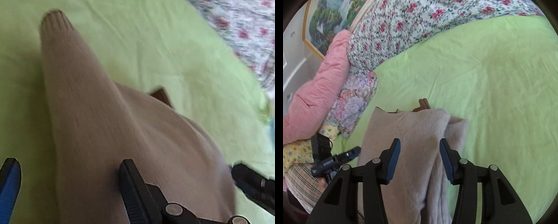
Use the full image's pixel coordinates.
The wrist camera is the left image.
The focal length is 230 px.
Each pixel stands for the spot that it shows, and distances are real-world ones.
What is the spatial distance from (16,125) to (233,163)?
421mm

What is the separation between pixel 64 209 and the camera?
0.419ft

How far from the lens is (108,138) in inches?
5.62

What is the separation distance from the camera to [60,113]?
14.6 centimetres

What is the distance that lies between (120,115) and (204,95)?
1.224 ft

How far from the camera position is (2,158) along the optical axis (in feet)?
0.45

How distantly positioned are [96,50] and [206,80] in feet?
1.09

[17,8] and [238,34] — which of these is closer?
[17,8]

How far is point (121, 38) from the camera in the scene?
0.35 metres

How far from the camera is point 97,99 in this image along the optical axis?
0.15 metres

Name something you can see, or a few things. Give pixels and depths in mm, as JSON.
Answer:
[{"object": "small beige knit garment", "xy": [90, 146], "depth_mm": 137}]

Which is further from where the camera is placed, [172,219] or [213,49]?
[213,49]

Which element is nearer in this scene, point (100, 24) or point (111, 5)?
point (100, 24)

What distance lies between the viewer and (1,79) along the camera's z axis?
162 mm

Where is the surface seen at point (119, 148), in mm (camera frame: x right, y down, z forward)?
(-11, 22, 142)

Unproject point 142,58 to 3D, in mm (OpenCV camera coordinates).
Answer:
(10, -84, 367)

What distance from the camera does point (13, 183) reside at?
9.4 centimetres

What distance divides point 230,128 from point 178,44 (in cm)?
22.0
